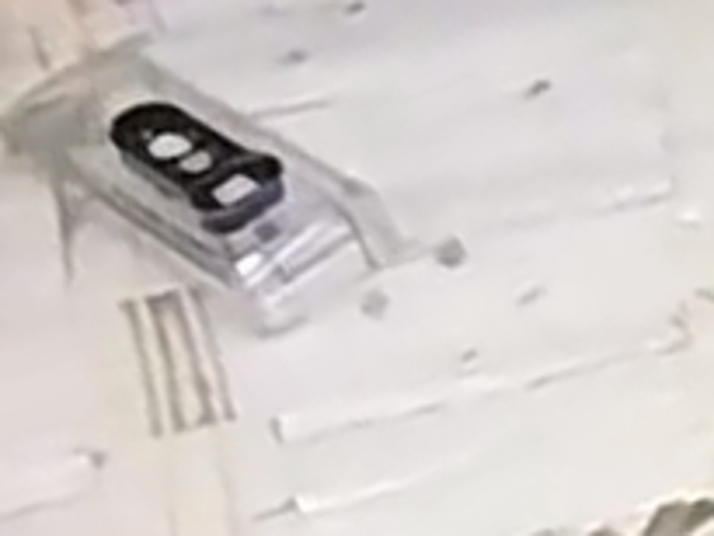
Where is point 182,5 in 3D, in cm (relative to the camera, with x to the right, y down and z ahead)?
(-4.6, -7.0, 63.7)

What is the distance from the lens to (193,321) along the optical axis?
21.27 inches

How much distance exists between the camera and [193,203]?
0.557 metres

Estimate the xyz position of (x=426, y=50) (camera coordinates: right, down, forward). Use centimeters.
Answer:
(1.8, -5.6, 61.1)

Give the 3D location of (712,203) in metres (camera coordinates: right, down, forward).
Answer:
(0.084, -0.015, 0.554)

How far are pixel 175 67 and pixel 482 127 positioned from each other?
0.081 meters

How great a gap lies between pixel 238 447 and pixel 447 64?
143 millimetres

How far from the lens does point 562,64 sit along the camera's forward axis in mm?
604

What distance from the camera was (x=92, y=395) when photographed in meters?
0.524

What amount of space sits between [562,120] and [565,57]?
0.084ft

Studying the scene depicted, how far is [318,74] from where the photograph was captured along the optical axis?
0.604m

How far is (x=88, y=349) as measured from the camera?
0.537 metres

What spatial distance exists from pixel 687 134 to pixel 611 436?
107mm

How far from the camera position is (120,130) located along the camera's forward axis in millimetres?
581

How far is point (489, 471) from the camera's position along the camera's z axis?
0.497 metres

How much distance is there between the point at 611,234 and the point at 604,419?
5.9 centimetres

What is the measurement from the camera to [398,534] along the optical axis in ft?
1.594
